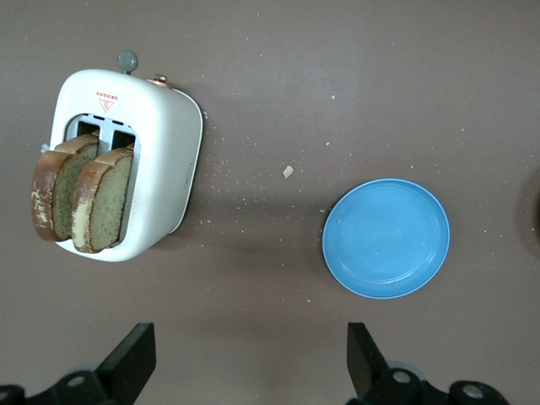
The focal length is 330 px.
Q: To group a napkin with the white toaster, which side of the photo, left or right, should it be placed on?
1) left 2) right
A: 1) left
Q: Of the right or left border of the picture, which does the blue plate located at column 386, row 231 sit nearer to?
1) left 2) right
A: 2) right
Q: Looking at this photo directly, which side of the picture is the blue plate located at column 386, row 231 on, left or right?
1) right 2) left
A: 1) right
